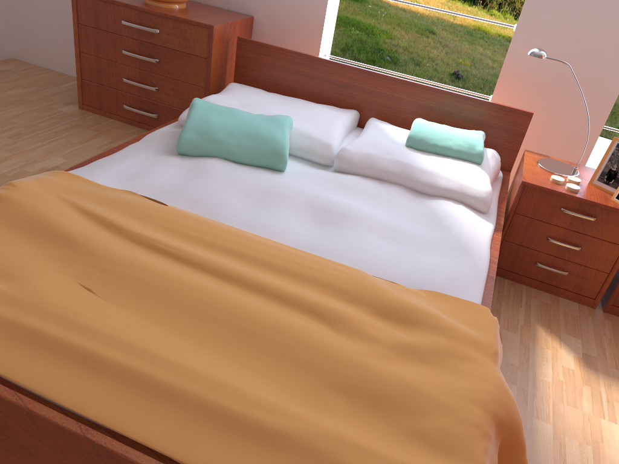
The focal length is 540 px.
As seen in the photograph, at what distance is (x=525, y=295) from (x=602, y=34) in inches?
46.4

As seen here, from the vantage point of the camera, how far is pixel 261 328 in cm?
121

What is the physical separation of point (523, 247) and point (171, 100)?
1.83 m

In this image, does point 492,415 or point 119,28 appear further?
point 119,28

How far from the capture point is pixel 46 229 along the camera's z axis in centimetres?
140

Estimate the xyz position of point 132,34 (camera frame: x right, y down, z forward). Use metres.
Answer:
(-0.88, -0.98, 2.66)

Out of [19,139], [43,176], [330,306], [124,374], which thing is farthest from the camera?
[19,139]

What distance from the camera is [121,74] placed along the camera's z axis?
2.78m

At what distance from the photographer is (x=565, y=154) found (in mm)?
2557

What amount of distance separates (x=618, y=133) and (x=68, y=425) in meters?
4.45

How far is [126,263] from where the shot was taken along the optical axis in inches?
52.3

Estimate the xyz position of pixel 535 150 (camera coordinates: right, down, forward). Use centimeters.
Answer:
(109, -39, 260)

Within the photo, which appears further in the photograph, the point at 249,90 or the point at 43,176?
the point at 249,90

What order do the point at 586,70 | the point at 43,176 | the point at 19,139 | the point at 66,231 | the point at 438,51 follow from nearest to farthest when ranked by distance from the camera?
the point at 66,231 < the point at 43,176 < the point at 586,70 < the point at 19,139 < the point at 438,51

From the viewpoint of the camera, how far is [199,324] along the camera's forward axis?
121 centimetres

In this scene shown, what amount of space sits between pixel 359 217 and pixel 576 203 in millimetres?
836

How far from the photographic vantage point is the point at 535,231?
206 centimetres

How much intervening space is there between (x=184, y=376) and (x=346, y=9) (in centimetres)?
414

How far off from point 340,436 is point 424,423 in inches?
7.1

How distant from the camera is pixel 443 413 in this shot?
42.5 inches

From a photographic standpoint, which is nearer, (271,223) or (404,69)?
(271,223)

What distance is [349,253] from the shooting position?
1562 millimetres

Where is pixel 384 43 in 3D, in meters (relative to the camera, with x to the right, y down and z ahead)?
(0.64, -1.63, 4.61)
